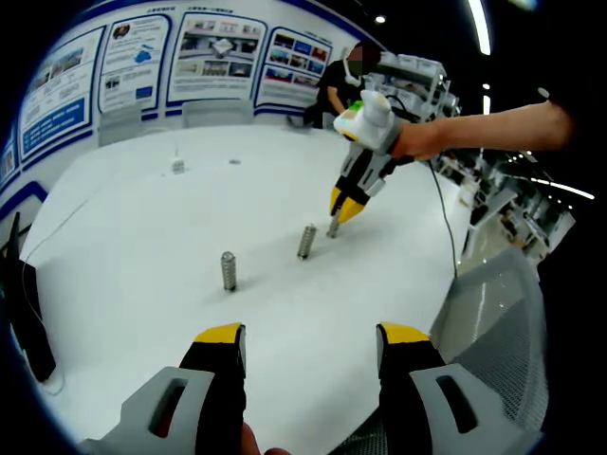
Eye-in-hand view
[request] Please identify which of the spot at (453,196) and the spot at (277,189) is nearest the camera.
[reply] the spot at (277,189)
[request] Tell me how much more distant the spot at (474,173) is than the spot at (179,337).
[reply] 162.1 inches
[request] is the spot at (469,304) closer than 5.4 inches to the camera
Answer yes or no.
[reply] no
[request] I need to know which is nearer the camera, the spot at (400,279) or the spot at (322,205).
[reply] the spot at (400,279)
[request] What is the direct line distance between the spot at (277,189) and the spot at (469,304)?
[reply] 18.5 inches
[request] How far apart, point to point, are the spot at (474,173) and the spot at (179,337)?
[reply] 269.2 inches
